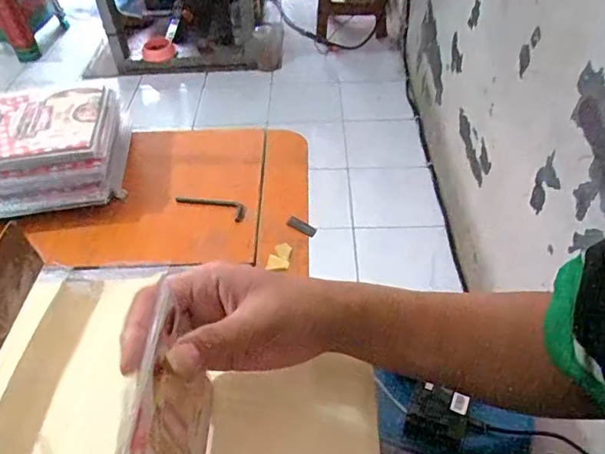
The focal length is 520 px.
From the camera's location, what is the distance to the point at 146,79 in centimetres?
271.0

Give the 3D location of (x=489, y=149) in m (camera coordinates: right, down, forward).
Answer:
(0.469, -0.194, 1.316)

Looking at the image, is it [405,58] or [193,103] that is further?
[193,103]

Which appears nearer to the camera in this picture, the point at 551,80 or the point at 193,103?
the point at 551,80

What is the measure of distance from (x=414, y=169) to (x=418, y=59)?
51.2 cm

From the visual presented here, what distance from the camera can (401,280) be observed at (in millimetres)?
1593

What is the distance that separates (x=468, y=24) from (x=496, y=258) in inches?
26.18

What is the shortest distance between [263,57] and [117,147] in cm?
230.8

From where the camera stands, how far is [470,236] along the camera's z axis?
1468mm

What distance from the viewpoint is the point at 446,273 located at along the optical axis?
1.503 meters

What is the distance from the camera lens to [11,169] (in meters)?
0.520

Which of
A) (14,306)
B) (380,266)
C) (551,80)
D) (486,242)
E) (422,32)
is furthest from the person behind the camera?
(422,32)

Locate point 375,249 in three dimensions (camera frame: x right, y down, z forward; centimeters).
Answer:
(22.2, 6.9, 160.2)

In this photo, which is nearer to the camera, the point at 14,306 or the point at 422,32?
the point at 14,306

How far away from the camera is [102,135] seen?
53.9cm

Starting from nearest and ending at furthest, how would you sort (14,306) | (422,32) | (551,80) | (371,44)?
(14,306)
(551,80)
(422,32)
(371,44)

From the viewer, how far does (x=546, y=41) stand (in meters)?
0.965

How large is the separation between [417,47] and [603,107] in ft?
4.614

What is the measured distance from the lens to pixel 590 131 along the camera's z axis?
31.28 inches

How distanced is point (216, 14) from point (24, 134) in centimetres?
211.5

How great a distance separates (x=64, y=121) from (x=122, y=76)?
93.49 inches

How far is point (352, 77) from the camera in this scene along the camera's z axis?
2503 millimetres

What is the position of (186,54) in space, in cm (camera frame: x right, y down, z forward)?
(-55.9, -83.4, 253.9)
